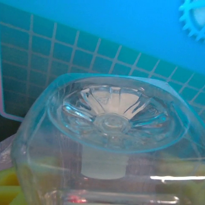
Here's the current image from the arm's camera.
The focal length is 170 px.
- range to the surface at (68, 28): 27.1 cm
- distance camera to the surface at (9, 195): 6.1 cm
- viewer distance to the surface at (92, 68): 31.4 cm
